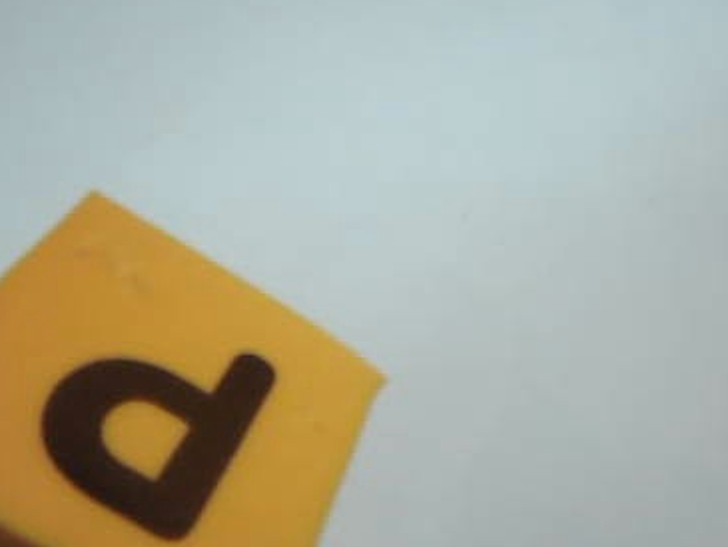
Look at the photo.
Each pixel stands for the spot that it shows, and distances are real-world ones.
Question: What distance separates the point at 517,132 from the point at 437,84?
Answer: 33 millimetres.

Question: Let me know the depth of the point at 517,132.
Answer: 317 millimetres.

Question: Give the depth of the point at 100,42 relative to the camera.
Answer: 267 millimetres.

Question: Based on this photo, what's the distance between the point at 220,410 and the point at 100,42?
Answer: 180 millimetres.

